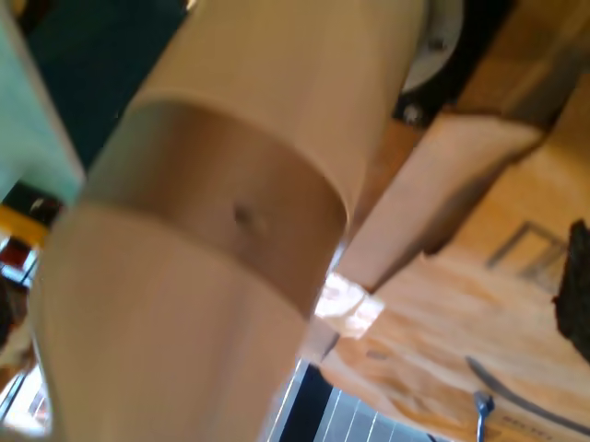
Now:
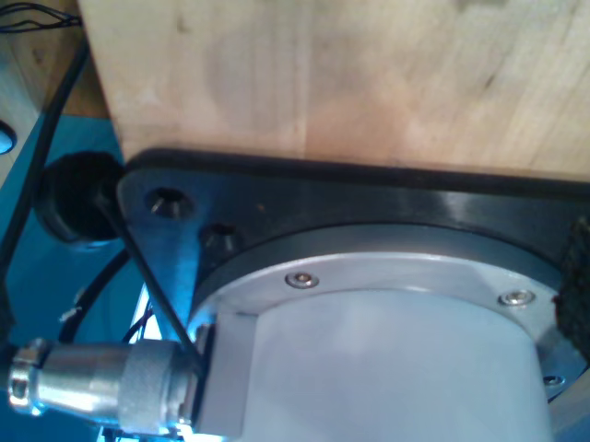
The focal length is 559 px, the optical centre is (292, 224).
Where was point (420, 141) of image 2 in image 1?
out of view
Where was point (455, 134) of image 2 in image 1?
out of view
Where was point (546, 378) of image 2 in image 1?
[438, 44]
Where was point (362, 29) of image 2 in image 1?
out of view
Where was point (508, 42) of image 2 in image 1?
out of view
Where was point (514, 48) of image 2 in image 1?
out of view
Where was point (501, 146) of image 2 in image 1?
out of view
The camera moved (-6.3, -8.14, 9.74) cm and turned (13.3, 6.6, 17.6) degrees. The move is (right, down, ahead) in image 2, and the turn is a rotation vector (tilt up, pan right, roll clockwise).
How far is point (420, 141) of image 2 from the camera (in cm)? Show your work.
Same point in image 1: out of view, so can't triangulate
Depth by eye ≈ 12.4 cm
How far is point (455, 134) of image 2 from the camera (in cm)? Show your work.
Same point in image 1: out of view, so can't triangulate
Depth by eye ≈ 12.2 cm
